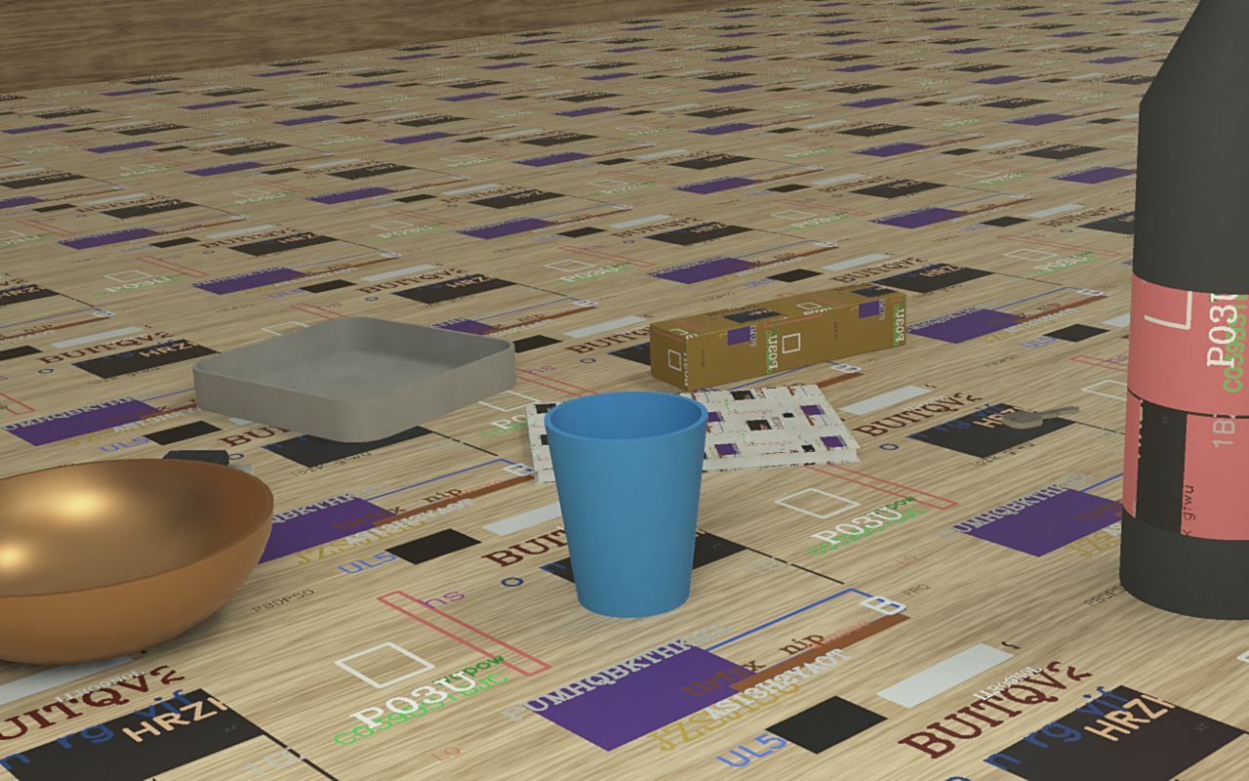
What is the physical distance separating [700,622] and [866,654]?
0.084m

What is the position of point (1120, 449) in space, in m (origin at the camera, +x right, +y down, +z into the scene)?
(0.295, 0.035, 1.055)

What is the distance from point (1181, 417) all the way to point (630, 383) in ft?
1.613

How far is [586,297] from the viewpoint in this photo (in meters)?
1.472

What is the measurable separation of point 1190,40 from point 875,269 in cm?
74.6

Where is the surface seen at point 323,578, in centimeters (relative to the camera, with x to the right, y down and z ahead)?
(-15.5, 9.7, 91.5)

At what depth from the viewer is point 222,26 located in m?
3.286

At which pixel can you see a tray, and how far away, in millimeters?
(355, 373), 1269 millimeters

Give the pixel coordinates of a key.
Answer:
(1034, 418)

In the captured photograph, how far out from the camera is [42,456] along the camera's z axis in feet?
3.697

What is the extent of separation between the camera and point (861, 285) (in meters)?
1.309

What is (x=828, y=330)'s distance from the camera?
1252 mm

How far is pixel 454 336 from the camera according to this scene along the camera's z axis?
1273 millimetres

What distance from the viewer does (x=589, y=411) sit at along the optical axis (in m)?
0.882

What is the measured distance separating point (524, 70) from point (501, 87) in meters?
0.218

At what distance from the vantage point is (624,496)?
0.825 metres

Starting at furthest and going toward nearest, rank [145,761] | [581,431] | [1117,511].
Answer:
[1117,511] > [581,431] > [145,761]

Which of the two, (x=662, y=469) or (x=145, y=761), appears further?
(x=662, y=469)

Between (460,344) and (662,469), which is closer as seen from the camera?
(662,469)
